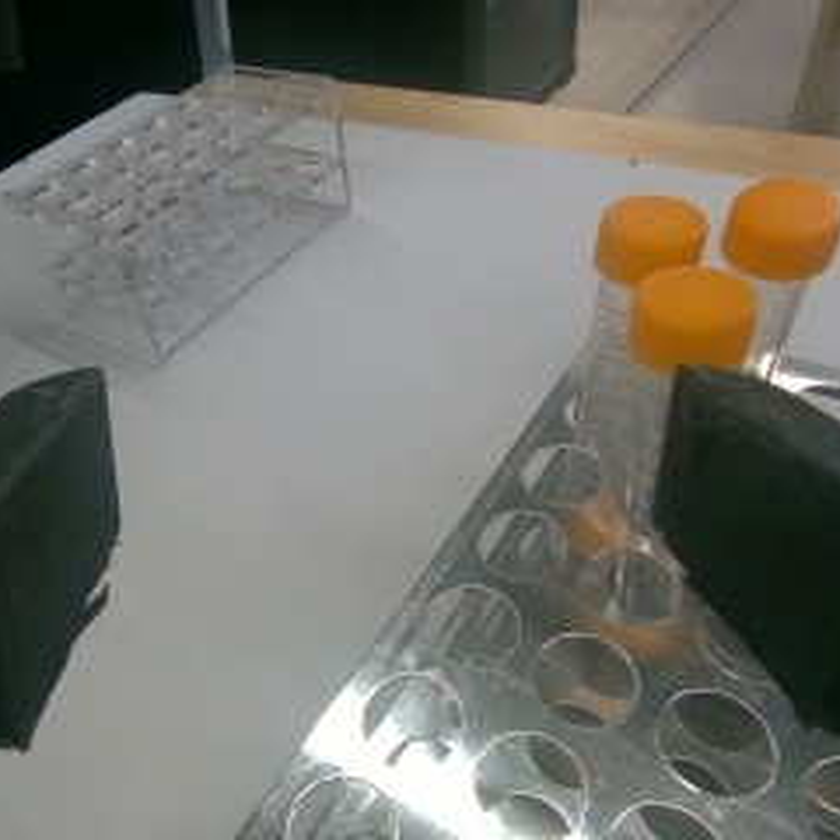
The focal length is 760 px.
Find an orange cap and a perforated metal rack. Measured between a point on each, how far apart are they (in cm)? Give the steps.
Orange cap: at (789, 215), depth ≈ 14.9 cm
Perforated metal rack: at (558, 708), depth ≈ 14.0 cm
Difference in the image plane ≈ 10.6 cm
Depth difference = 14.9 − 14.0 = 0.9 cm
Straight-line distance = √(difference in the image plane² + depth difference²) = √(10.6² + 0.9²) = 10.6 cm
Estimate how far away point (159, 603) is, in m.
0.259
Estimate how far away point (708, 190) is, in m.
0.390
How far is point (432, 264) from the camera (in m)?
0.380
